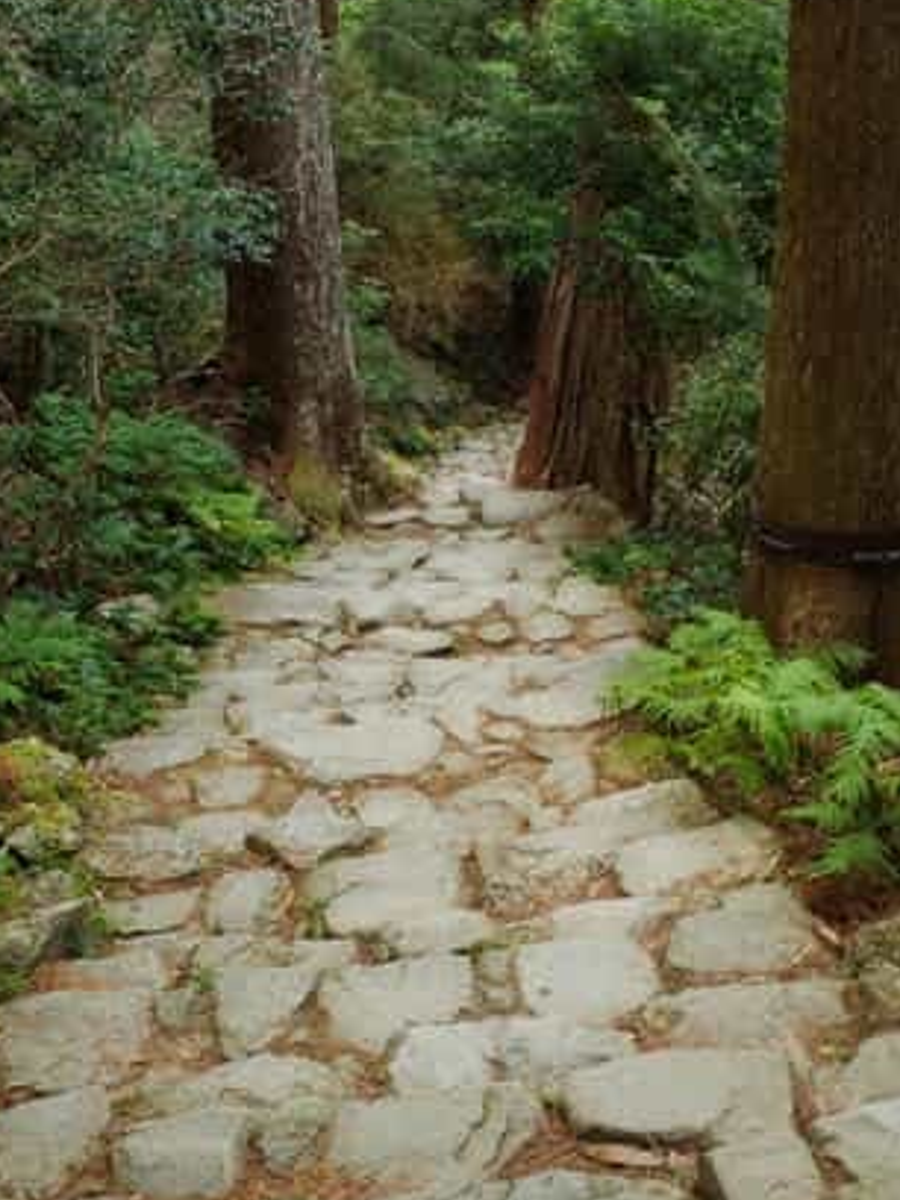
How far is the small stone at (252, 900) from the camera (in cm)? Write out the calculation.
Edges: (205, 901), (287, 900)
Actual span ~ 28.1 cm
Span in the image = sqrt((287 - 205)**2 + (901 - 900)**2) = 82 px
Focal length ~ 1280 px
Distance = focal length * actual span / span in the image = 1280 * 28.1 / 82 = 438.6 cm
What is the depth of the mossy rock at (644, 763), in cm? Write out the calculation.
Edges: (600, 772), (681, 772)
Actual span ~ 33.3 cm
Span in the image = 681 - 600 = 81 px
Distance = focal length * actual span / span in the image = 1280 * 33.3 / 81 = 526.2 cm
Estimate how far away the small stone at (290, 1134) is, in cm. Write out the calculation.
Edges: (257, 1130), (327, 1130)
Actual span ~ 16.9 cm
Span in the image = 327 - 257 = 70 px
Distance = focal length * actual span / span in the image = 1280 * 16.9 / 70 = 309.0 cm
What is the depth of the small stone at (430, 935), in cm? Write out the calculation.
Edges: (379, 937), (496, 927)
Actual span ~ 37.3 cm
Span in the image = sqrt((496 - 379)**2 + (937 - 927)**2) = 117 px
Distance = focal length * actual span / span in the image = 1280 * 37.3 / 117 = 408.1 cm
